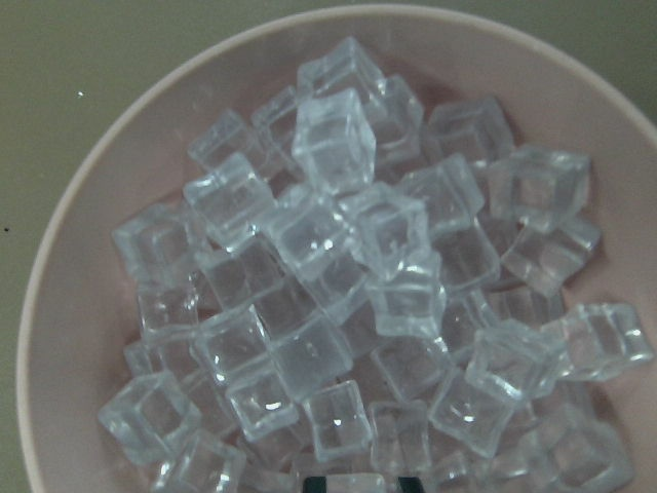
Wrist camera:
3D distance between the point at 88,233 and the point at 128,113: 4 cm
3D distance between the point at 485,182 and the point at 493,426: 9 cm
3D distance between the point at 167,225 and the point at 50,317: 5 cm
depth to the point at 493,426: 17 cm
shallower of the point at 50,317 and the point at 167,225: The point at 50,317
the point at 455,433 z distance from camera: 17 cm
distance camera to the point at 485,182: 18 cm
